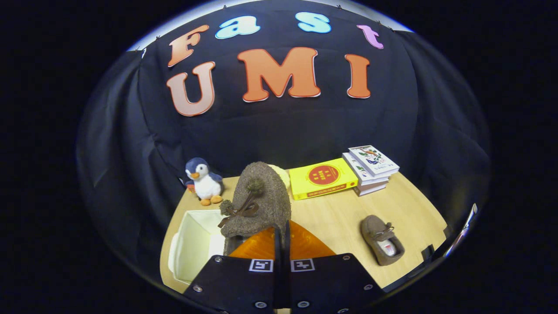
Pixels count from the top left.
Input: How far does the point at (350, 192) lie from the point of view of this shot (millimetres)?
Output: It's roughly 554 mm from the lens.
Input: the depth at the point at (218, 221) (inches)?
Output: Looks like 13.6 in.
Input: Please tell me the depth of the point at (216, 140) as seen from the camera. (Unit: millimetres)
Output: Estimated at 738 mm.
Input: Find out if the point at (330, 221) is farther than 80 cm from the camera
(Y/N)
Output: N
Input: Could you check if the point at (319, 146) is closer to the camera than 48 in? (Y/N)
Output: Y
